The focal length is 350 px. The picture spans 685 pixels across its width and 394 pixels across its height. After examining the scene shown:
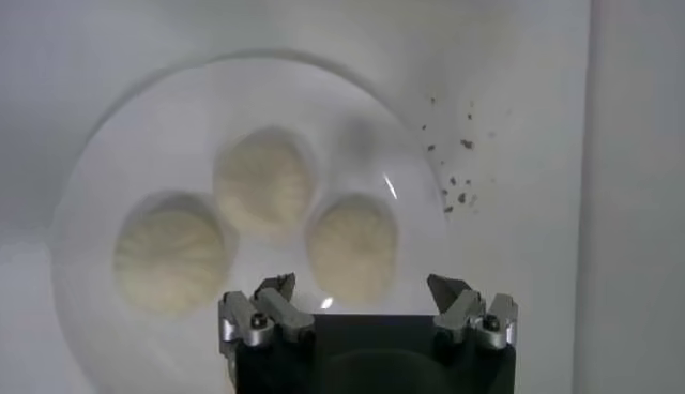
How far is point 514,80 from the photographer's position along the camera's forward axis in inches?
14.84

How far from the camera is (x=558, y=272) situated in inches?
15.12

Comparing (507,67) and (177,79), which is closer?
(177,79)

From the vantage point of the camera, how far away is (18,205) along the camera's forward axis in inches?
10.52

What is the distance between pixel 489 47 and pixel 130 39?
0.344 meters

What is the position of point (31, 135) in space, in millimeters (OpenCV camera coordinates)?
(-246, -49, 271)

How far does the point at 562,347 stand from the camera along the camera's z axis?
1.255 feet

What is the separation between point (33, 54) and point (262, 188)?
204mm

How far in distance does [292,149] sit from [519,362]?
0.322 m

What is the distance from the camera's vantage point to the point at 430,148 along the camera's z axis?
35.2 cm

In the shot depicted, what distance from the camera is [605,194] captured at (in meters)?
0.389

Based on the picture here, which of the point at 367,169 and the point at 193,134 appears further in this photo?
the point at 367,169

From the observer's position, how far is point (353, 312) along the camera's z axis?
324 millimetres

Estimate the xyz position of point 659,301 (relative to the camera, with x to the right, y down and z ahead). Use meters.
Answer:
(0.360, 0.118, 0.400)

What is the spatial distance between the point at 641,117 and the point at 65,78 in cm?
56.1

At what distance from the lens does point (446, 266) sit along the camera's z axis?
341 mm

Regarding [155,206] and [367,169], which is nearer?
[155,206]
